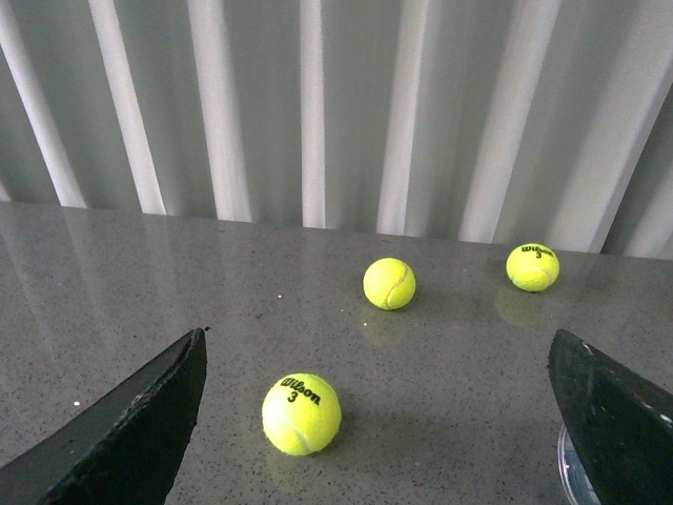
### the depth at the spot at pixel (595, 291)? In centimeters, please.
approximately 61.1 cm

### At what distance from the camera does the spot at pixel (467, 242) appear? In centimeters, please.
approximately 72.5 cm

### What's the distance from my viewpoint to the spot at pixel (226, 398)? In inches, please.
approximately 16.4 in

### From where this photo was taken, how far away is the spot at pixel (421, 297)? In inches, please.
approximately 22.8 in

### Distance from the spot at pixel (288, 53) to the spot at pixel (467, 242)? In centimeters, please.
approximately 41.8 cm

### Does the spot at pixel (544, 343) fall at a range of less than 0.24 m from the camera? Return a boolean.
false

